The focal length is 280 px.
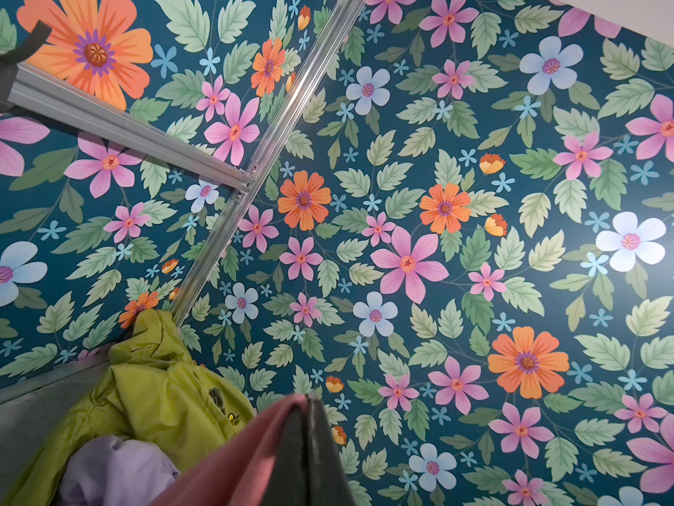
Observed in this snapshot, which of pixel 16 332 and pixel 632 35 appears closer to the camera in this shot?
pixel 16 332

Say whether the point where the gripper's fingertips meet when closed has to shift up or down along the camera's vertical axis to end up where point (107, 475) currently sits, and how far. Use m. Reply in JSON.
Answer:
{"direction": "down", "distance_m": 0.169}

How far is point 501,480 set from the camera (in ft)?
1.809

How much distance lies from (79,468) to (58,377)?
23.9 cm

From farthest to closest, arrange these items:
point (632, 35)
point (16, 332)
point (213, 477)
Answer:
point (632, 35)
point (16, 332)
point (213, 477)

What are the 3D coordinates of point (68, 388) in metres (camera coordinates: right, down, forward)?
(-0.427, 0.202, 0.405)

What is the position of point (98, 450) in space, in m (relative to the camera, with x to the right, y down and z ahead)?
(-0.271, 0.210, 0.291)

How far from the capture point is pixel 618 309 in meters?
0.509

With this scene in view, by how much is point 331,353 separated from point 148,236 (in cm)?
41.5

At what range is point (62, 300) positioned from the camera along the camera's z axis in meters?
0.381

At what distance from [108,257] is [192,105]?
256mm

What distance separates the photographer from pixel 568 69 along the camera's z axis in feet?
1.683

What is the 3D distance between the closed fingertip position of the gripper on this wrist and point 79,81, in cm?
37.2

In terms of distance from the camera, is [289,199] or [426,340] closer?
[426,340]

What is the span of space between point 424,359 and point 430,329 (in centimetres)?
5.7

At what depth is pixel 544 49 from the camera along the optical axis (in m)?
0.519

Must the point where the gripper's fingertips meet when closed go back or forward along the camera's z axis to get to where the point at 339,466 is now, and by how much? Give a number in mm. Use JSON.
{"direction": "back", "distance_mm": 27}

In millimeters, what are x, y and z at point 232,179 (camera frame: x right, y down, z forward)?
(-203, -132, 527)

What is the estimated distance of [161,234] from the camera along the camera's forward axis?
0.485 metres

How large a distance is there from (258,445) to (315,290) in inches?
20.71

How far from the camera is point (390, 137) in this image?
568 millimetres

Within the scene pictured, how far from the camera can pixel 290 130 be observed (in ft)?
1.967

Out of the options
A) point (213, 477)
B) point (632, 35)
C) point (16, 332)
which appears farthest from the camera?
point (632, 35)

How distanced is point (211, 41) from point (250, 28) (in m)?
0.074

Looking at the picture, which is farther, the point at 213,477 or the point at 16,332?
the point at 16,332

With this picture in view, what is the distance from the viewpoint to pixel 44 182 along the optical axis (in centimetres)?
28.4

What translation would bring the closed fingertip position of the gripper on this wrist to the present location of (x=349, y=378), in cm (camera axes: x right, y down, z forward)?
(3.2, 19.7, 50.9)
